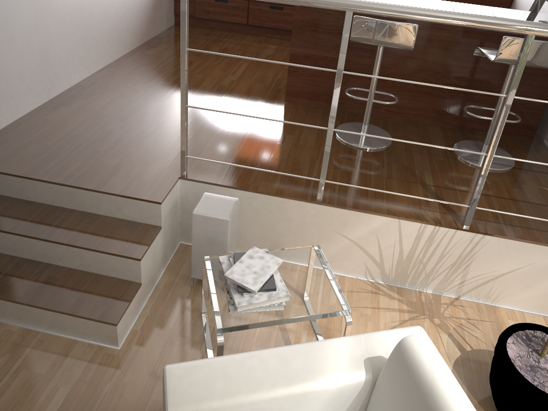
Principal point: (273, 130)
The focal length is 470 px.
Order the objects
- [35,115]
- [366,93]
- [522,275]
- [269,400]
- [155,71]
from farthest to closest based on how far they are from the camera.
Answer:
[155,71] → [366,93] → [35,115] → [522,275] → [269,400]

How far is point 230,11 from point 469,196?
134 inches

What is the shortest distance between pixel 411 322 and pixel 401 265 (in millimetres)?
293

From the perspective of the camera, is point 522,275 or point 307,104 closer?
point 522,275

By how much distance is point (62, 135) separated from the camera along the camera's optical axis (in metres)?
2.85

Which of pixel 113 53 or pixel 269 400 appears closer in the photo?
pixel 269 400

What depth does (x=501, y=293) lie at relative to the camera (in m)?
2.50

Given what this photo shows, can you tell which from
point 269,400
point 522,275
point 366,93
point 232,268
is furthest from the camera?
point 366,93

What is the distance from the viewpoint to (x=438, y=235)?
7.93 ft

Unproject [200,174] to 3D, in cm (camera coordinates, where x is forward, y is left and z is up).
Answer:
(261, 41, -24)

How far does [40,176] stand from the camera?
2.45 meters

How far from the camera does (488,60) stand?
3.24 m

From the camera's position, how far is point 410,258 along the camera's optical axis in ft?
8.24

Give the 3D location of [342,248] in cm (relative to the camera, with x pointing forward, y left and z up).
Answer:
(257, -38, -65)

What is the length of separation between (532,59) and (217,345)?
2.21 m

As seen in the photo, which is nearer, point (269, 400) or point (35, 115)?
point (269, 400)

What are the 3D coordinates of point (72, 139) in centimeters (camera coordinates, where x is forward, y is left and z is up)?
(282, 121, -6)

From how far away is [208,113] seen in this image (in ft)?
10.9

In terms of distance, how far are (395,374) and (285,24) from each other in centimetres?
418

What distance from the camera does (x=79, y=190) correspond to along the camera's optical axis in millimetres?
2409

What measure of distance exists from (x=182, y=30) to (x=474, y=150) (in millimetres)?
2076

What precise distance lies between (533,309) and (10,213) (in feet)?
9.13

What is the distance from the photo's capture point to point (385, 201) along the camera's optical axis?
2530 millimetres
